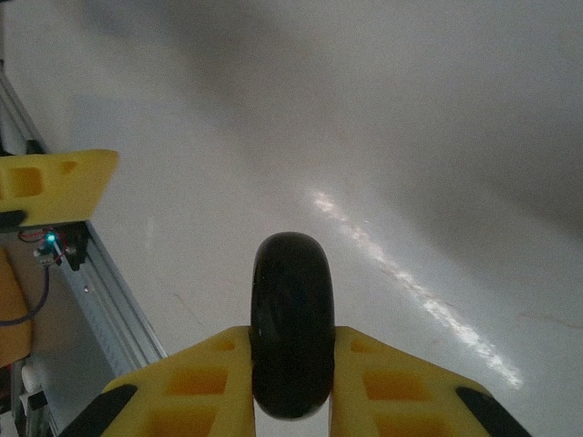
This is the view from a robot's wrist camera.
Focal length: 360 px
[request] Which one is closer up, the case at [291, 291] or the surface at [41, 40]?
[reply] case at [291, 291]
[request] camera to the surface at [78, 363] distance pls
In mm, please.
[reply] 514
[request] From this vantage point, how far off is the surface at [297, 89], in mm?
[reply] 177
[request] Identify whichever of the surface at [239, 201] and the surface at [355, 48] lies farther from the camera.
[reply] surface at [239, 201]
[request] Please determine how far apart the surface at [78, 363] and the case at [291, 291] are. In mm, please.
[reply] 564
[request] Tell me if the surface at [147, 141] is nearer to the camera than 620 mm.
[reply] yes
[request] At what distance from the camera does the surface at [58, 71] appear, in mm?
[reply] 391
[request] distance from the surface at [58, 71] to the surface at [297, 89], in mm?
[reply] 350
